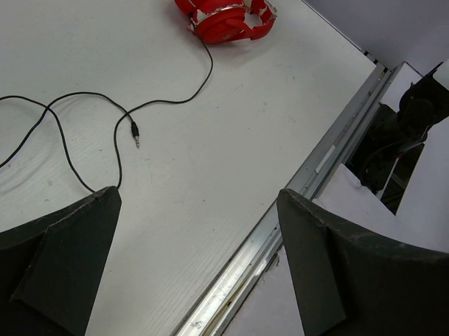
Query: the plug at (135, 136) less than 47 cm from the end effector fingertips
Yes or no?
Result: Yes.
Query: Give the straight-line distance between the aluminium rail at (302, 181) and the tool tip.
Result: About 31.6 cm.
